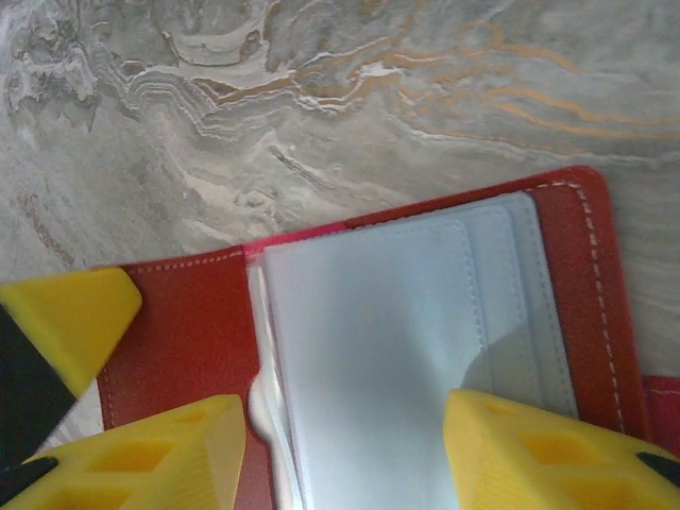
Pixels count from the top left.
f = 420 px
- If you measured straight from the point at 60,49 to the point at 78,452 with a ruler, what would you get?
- 0.199m
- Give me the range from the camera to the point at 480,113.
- 0.089m
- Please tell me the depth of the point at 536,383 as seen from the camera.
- 0.084m
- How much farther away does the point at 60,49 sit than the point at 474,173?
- 0.100m
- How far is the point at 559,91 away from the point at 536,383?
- 0.058m
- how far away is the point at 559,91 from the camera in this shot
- 0.080m
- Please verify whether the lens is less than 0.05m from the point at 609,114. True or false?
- false
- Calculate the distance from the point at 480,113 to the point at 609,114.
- 0.024m
